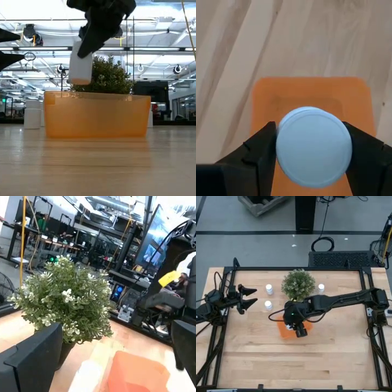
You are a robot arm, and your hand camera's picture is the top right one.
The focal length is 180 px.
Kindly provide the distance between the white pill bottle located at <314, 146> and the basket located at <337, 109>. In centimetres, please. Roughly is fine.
18 cm
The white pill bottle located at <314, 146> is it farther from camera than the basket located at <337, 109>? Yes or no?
No
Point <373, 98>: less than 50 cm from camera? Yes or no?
Yes
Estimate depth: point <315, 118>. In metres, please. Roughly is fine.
Maybe 0.08 m.
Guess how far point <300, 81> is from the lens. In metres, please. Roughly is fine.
Around 0.26 m.
